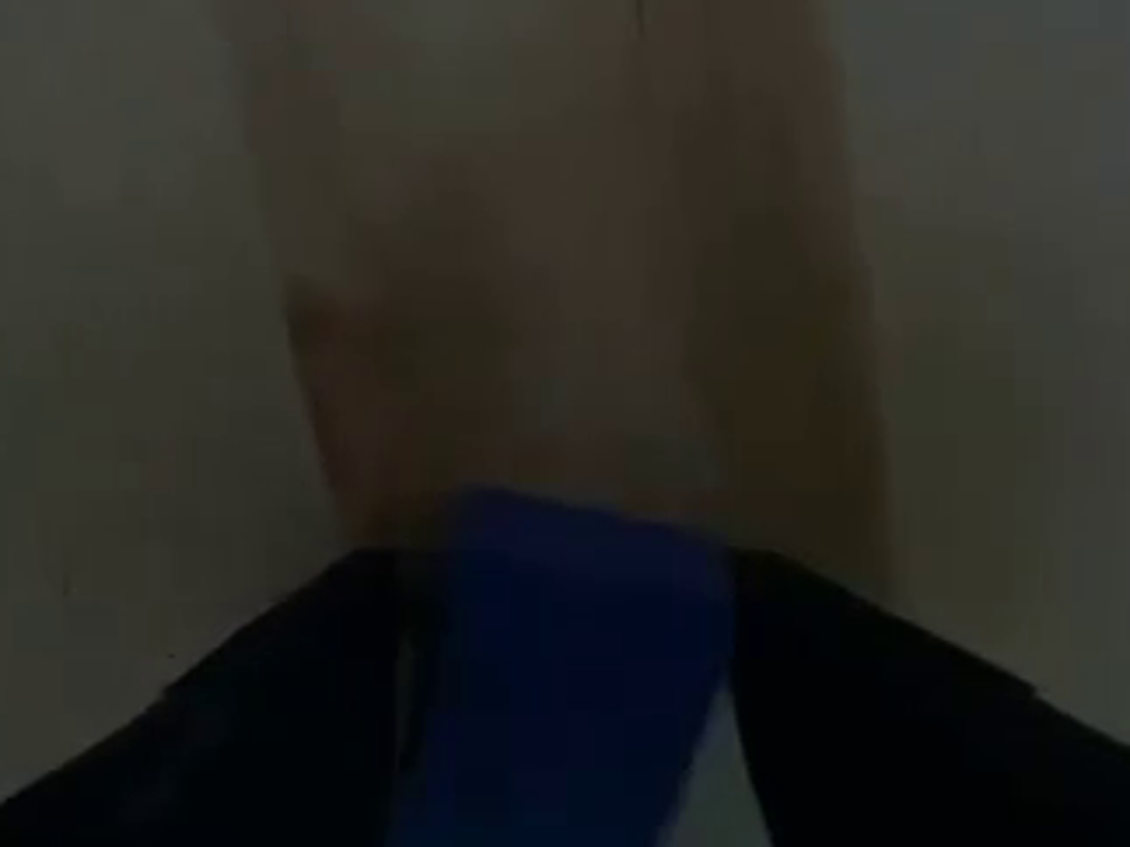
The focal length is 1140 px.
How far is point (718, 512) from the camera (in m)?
0.102
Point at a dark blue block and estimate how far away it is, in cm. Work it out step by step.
Location: (540, 726)
Edge pixels: (412, 752), (676, 808)
Span in the image = sqrt((676 - 412)**2 + (808 - 752)**2) = 270 px
Real span ~ 2.4 cm
Distance = focal length * real span / span in the image = 1140 * 2.4 / 270 = 10.1 cm
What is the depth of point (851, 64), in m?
0.091
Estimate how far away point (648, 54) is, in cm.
9.1
